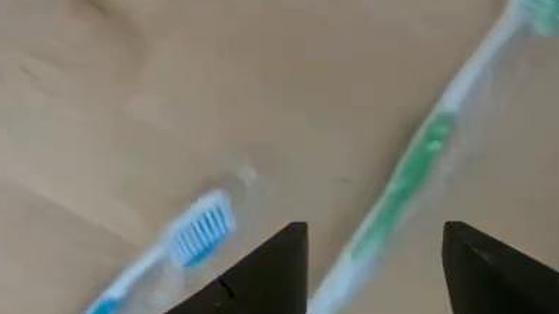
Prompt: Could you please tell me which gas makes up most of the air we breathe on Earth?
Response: Nitrogen makes up most of Earth's air, at about 78 percent.

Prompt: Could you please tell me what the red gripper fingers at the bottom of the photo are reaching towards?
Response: The gripper fingers are actually black rather than red, and they seem to be near the item with the green section.

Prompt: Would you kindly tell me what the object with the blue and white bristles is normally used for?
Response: It is normally used for cleaning teeth.

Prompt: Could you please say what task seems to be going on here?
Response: The gripper seems to be reaching in to pick up one of the items lying on the brown surface.

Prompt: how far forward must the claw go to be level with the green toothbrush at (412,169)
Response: 6.4cm

